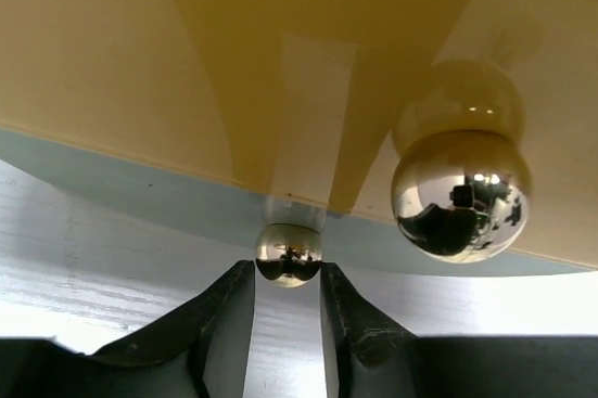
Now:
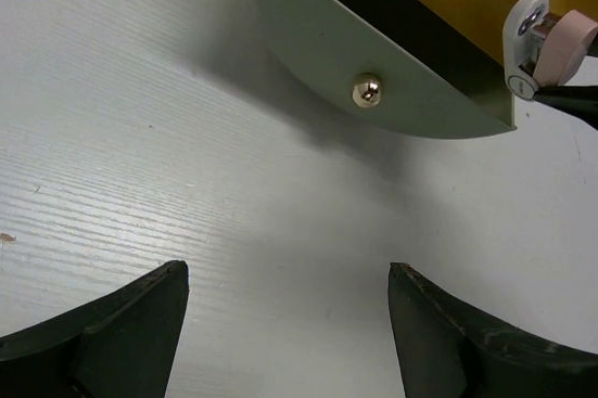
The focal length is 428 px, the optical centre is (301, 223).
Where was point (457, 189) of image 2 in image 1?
out of view
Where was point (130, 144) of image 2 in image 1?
out of view
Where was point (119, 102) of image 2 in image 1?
out of view
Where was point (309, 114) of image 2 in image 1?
hidden
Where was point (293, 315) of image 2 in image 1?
out of view
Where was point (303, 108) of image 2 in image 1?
hidden
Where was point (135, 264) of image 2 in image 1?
out of view
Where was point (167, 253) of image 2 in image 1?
out of view
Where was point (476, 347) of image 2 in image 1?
on the gripper
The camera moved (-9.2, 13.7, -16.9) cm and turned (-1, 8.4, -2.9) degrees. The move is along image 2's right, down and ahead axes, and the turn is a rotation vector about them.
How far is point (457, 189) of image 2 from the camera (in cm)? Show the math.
Match in image 1: out of view, so can't triangulate
Depth ≈ 40.7 cm
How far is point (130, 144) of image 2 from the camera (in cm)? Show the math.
Match in image 1: out of view, so can't triangulate
Depth ≈ 25.7 cm
